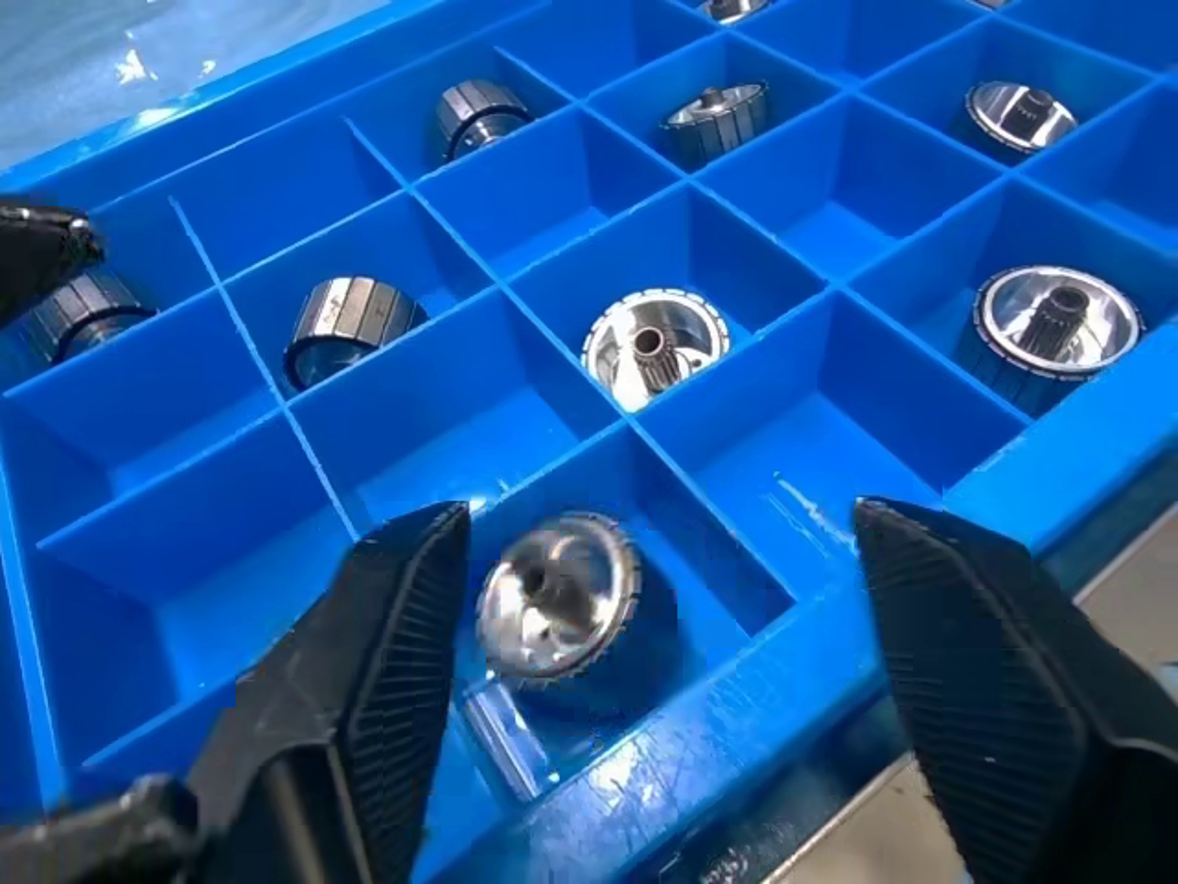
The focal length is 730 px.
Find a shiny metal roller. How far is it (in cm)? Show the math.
Pixel: (481, 111)
Edge pixels: (440, 129), (514, 95)
Size in the image = √((514 - 440)² + (129 - 95)²) = 81 px
Actual size ≈ 2.4 cm
Distance = focal length · actual size / size in the image = 730 · 2.4 / 81 = 21.6 cm
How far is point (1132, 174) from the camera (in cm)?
18.2
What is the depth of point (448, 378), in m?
0.173
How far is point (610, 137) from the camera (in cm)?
19.5
